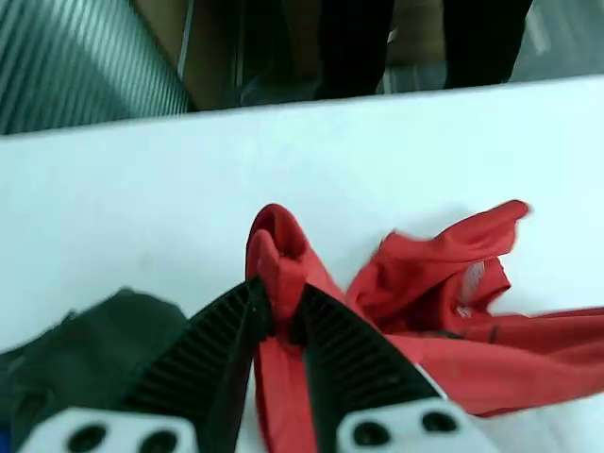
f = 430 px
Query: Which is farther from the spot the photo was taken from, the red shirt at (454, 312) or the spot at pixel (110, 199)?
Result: the spot at pixel (110, 199)
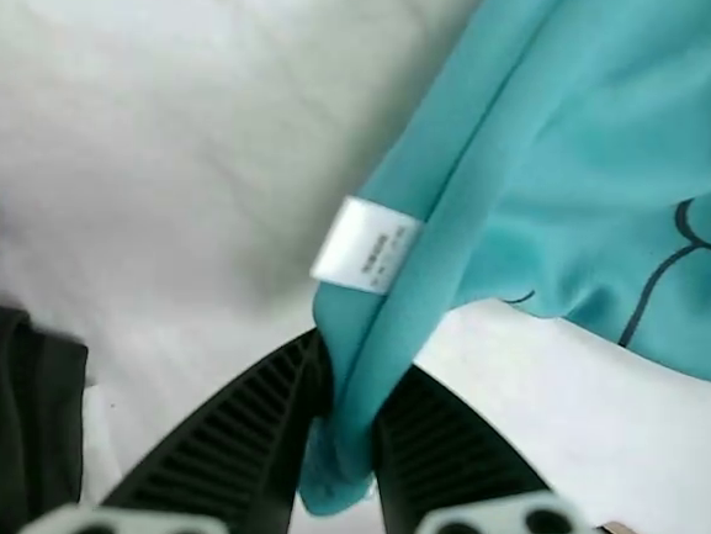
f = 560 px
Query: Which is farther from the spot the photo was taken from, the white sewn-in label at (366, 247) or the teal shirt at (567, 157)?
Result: the teal shirt
